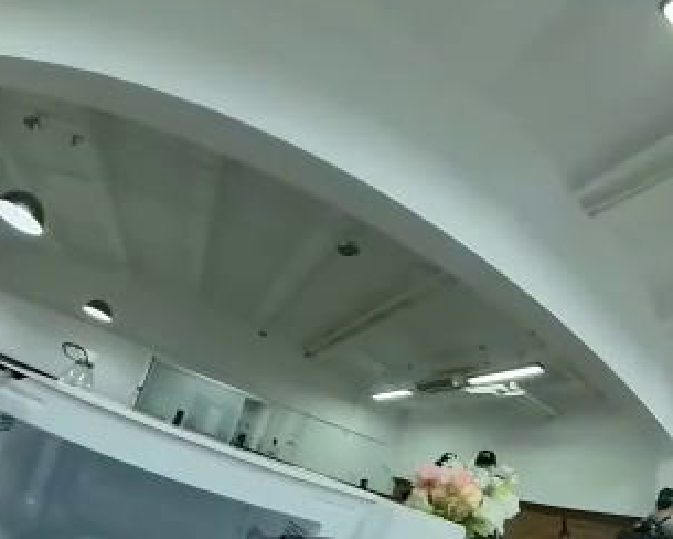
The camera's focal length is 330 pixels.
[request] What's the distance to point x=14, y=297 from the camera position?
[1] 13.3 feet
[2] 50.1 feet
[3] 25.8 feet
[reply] 1
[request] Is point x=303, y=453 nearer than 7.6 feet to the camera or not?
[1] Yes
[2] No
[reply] 2
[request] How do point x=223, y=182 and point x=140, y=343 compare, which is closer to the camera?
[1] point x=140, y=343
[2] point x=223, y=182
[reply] 2
